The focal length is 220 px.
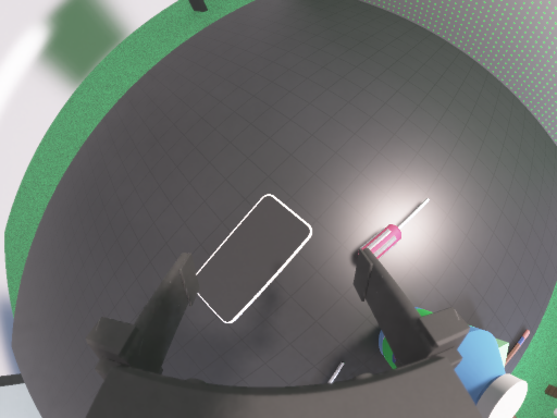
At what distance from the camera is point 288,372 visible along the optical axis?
0.190 meters

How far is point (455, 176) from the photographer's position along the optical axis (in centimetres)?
21.0

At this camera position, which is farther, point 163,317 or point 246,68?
point 246,68

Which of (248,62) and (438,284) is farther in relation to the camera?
(248,62)

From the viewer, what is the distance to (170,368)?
8.22 inches

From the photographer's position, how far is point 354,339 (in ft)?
0.621

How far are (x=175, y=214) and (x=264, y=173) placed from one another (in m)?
0.127

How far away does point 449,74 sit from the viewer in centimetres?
24.9

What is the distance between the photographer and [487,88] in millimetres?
229

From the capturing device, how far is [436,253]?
195 millimetres

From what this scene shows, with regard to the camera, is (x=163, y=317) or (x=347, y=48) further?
(x=347, y=48)

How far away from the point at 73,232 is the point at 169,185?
0.275 meters

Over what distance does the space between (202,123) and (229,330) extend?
10.98 inches

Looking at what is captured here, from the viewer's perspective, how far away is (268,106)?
280mm

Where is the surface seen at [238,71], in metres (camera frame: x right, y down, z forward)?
(-0.067, -0.231, 0.313)

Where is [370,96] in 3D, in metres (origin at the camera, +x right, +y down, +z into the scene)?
(0.128, -0.157, 0.258)

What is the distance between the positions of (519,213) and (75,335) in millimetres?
792
